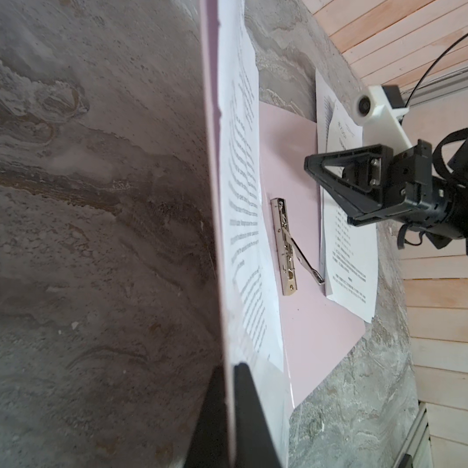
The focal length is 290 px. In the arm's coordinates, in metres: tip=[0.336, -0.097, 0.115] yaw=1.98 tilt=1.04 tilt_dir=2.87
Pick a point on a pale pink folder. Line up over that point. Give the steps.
Pale pink folder: at (321, 330)
Spot straight below the gripper: (88, 350)
Offset right in the picture ~ 0.285 m
Offset up in the picture ~ -0.010 m, after correcting for the viewing angle (in raw pixels, the point is above the landing spot)
Picture right, in the arm's axes = (cos(yaw), sin(yaw)) = (cos(1.98), sin(1.98)) = (-0.398, 0.917)
Picture up, in the arm's axes = (-sin(yaw), cos(yaw)) = (-0.917, -0.398)
Move = offset right * picture right + offset up * picture up = 0.285 * (-0.398, 0.917) + (-0.010) * (-0.917, -0.398) = (-0.104, 0.265) m
New position = tip + move = (0.336, -0.097) + (-0.104, 0.265) = (0.232, 0.168) m
Length of the move = sqrt((-0.104)**2 + 0.265**2) = 0.285 m
Lined up to begin with (within 0.02 m)? 0.285 >= 0.02, so no
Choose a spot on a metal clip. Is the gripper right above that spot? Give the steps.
Metal clip: at (286, 246)
Spot straight below the gripper: (88, 350)
Offset right in the picture ~ 0.205 m
Offset up in the picture ~ 0.077 m
Picture right, in the arm's axes = (cos(yaw), sin(yaw)) = (cos(1.98), sin(1.98)) = (-0.398, 0.917)
Picture up, in the arm's axes = (-sin(yaw), cos(yaw)) = (-0.917, -0.398)
Move = offset right * picture right + offset up * picture up = 0.205 * (-0.398, 0.917) + 0.077 * (-0.917, -0.398) = (-0.152, 0.157) m
New position = tip + move = (0.336, -0.097) + (-0.152, 0.157) = (0.184, 0.060) m
Length of the move = sqrt((-0.152)**2 + 0.157**2) = 0.219 m
Lined up (within 0.02 m)? 0.219 >= 0.02, so no
